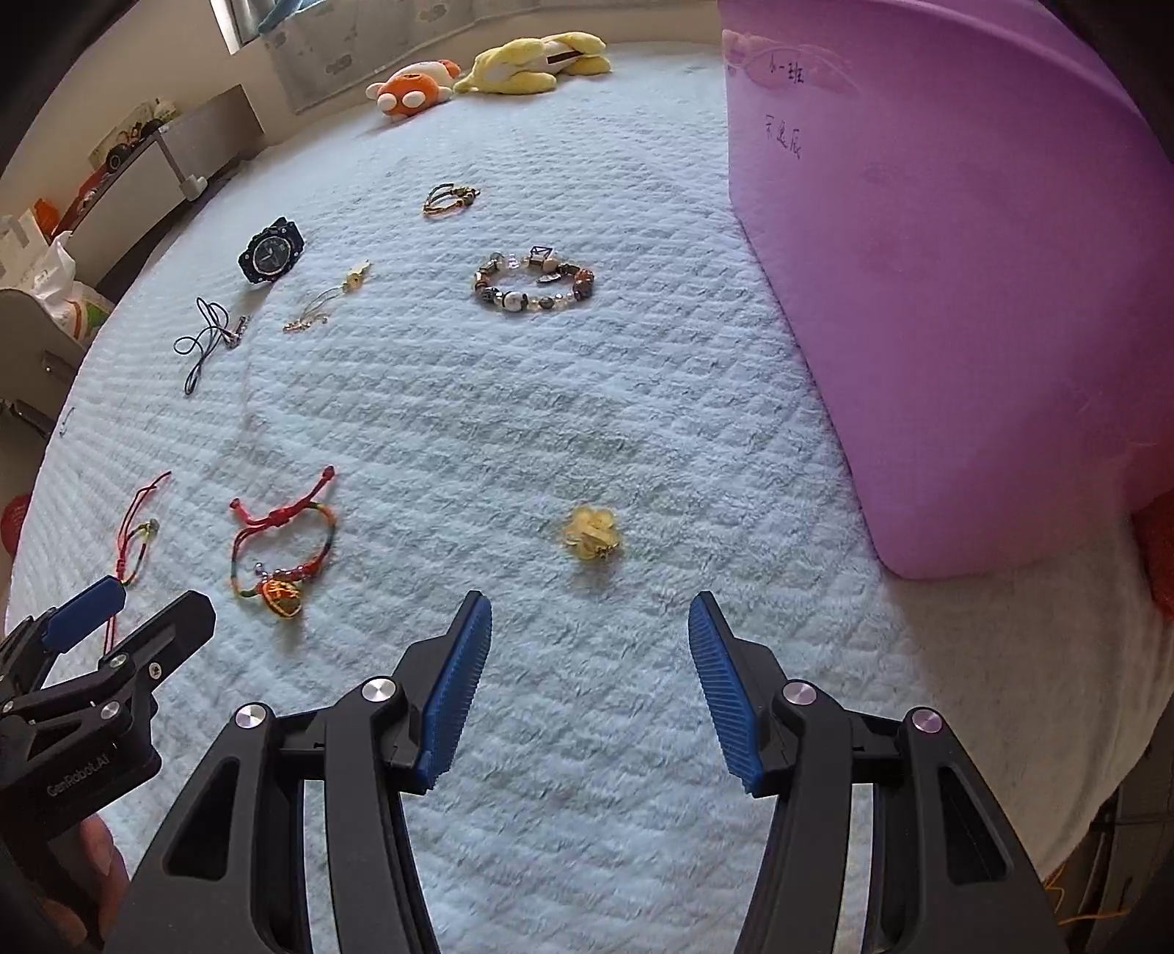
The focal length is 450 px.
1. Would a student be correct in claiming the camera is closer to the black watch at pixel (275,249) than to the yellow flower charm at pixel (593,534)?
no
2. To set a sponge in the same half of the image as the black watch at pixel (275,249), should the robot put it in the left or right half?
left
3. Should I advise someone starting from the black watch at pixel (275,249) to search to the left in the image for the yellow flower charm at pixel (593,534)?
no
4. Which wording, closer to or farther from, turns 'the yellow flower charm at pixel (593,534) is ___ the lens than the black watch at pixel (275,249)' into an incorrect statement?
farther from
